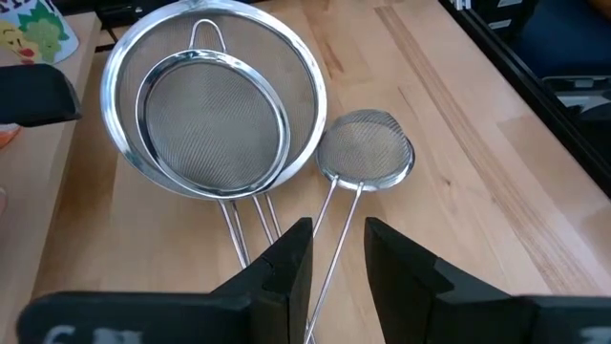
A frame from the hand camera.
Q: What's the sideways correction so the jaws line up with the glossy paper-labelled can at (36,33)?
A: left 272 mm
Q: How far is the glossy paper-labelled can at (36,33) from where the picture was taken?
A: 294 mm
Q: For the hand to aim right at the glossy paper-labelled can at (36,33), up or down according to its camera?
A: up
